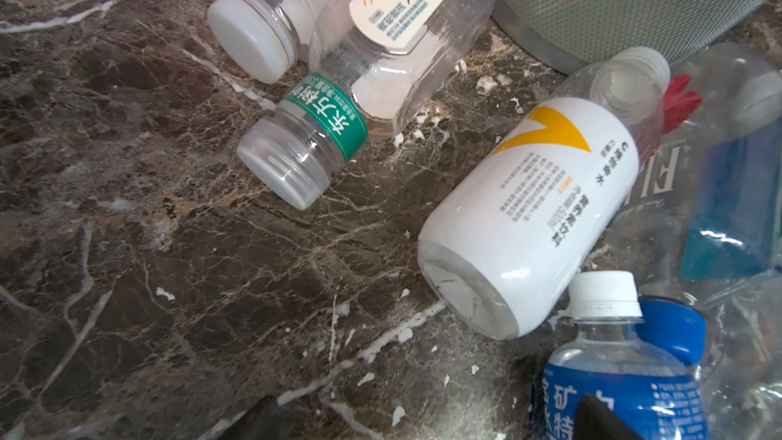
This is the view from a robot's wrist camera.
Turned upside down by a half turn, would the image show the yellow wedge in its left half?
Yes.

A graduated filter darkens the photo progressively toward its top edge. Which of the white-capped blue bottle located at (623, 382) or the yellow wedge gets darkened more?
The yellow wedge.

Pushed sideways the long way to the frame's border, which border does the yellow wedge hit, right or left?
Left.

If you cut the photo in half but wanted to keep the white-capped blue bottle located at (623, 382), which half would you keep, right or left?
Right.

